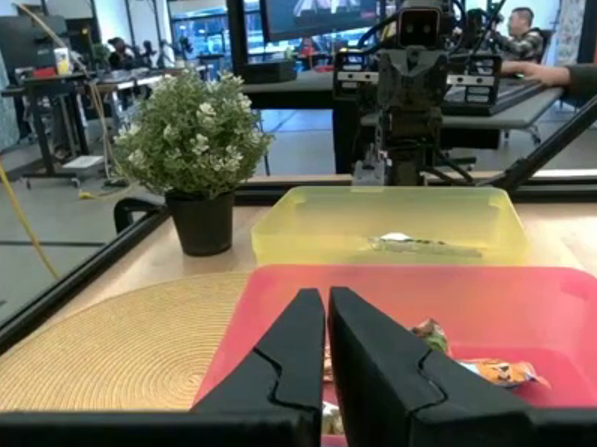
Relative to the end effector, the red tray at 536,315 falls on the right.
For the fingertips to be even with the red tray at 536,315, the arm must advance 0.227 metres.
